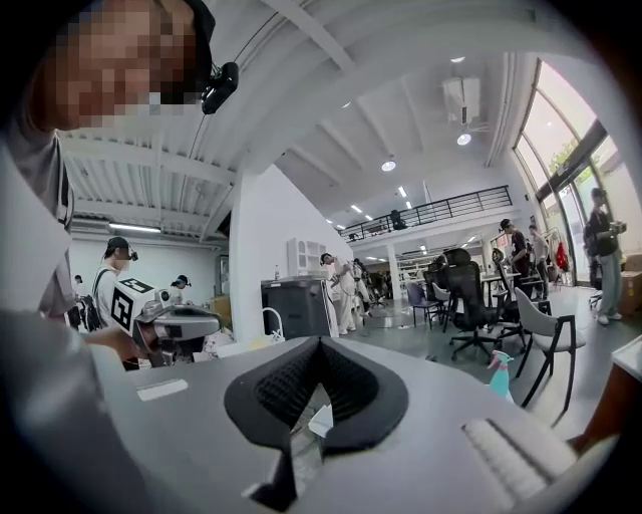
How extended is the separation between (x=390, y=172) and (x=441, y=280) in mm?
5791

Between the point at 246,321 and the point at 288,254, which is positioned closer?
the point at 246,321

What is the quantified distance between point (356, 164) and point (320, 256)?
17.035 feet

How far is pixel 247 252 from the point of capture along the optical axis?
1.429 metres

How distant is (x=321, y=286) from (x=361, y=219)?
8.305 metres

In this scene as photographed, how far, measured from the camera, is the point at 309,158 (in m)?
5.287

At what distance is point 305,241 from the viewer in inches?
122.33

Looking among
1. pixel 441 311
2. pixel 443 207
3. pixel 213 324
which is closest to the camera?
pixel 213 324

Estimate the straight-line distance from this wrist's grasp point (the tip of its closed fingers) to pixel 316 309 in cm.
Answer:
140.4

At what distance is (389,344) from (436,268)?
167.1 centimetres

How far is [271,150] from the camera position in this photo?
4.310 ft

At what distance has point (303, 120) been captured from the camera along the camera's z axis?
1039mm

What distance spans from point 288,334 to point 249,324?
395mm

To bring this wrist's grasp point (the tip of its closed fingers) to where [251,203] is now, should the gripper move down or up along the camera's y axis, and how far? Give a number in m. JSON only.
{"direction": "up", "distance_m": 0.693}

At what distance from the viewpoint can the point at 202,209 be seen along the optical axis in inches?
99.01

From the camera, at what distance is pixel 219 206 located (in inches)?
85.87

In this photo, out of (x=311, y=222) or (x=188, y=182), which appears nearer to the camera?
(x=188, y=182)

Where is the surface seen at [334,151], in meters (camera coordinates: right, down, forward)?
(0.550, -4.368, 5.203)

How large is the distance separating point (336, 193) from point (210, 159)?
6.738 meters

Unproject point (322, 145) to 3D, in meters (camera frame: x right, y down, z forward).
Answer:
(0.071, -4.377, 4.873)

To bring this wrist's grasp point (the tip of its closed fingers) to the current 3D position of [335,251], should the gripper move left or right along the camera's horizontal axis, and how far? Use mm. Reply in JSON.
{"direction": "right", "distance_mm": 435}

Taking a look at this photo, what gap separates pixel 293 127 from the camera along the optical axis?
43.20 inches

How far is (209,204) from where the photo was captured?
2.408m

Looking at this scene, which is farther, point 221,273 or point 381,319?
point 381,319

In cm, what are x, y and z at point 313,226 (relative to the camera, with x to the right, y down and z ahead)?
(-18.0, -88.7, 375.3)

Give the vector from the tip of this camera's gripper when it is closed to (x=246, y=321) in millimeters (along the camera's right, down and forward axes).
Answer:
(-704, 522, 1207)

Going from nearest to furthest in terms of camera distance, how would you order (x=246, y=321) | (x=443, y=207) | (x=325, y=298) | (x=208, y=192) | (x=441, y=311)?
(x=246, y=321) → (x=325, y=298) → (x=208, y=192) → (x=441, y=311) → (x=443, y=207)
